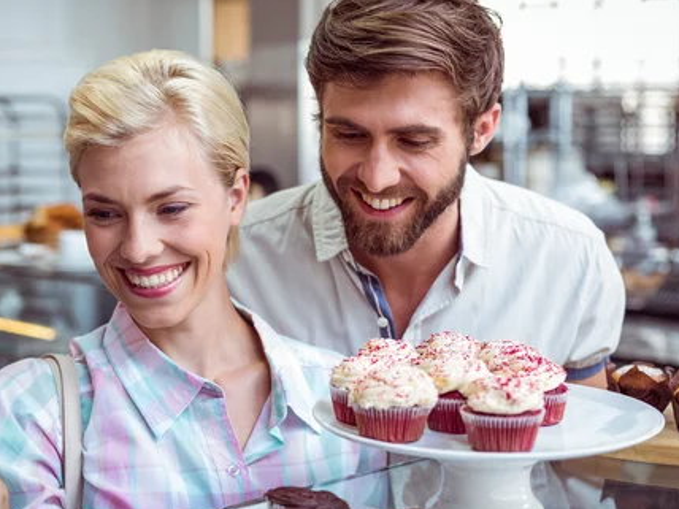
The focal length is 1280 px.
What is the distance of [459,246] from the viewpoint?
2310 millimetres

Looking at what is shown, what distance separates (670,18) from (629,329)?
345 cm

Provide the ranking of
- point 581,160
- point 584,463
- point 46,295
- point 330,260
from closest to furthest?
1. point 584,463
2. point 330,260
3. point 46,295
4. point 581,160

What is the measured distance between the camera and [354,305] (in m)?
2.31

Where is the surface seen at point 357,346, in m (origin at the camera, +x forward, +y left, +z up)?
(2.32, -0.03, -0.17)

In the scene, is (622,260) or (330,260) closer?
(330,260)

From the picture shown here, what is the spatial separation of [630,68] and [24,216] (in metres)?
4.67

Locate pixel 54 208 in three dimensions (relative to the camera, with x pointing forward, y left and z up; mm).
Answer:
(4874, 1091, 176)

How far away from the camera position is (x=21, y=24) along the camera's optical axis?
19.7 ft

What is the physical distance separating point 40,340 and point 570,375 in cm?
319

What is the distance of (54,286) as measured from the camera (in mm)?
5315

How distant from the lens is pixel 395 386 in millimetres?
1478

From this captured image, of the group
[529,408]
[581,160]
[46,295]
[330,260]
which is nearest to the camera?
[529,408]

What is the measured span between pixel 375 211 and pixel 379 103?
18cm

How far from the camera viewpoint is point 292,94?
709cm

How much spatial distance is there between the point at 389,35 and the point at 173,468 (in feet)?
2.61

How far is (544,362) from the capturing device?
1.60m

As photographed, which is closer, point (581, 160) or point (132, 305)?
point (132, 305)

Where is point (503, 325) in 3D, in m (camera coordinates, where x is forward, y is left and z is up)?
(2.34, -0.30, -0.13)

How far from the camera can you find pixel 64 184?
620 centimetres

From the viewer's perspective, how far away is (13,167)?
6.03 meters

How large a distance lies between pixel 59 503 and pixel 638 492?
2.43 feet
